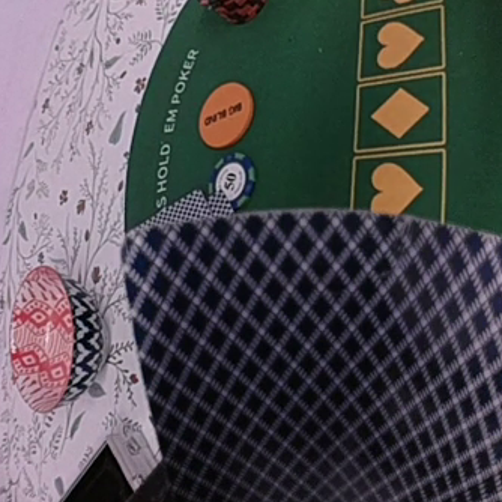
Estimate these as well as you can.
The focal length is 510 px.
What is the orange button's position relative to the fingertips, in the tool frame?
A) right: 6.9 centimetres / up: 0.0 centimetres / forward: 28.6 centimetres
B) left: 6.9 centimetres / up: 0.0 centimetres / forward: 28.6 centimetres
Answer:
B
